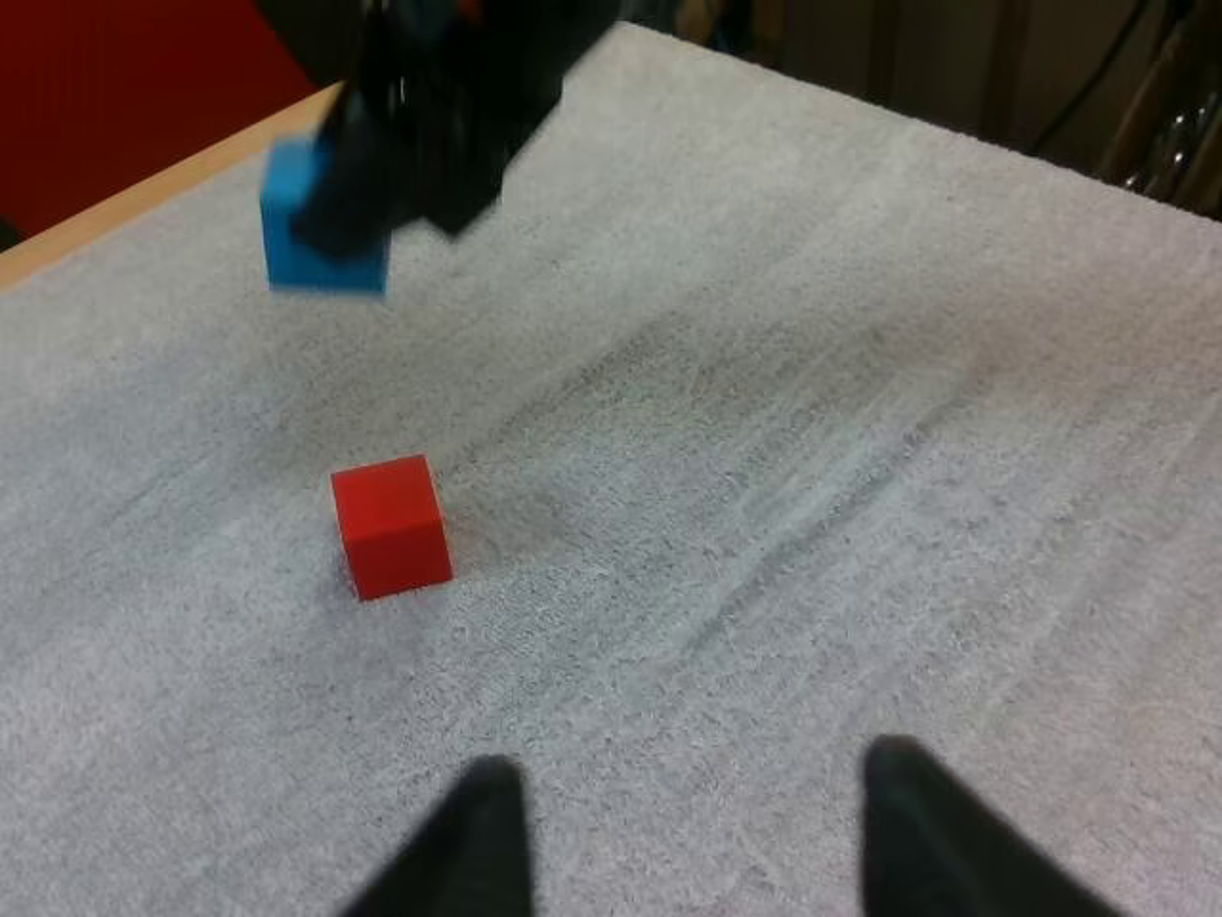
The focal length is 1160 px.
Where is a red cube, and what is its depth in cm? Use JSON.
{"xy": [394, 524], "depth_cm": 45.9}
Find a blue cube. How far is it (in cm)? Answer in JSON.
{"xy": [312, 266], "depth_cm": 39.8}
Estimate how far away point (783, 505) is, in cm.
50.9
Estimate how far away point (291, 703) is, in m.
0.45
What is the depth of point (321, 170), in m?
0.37
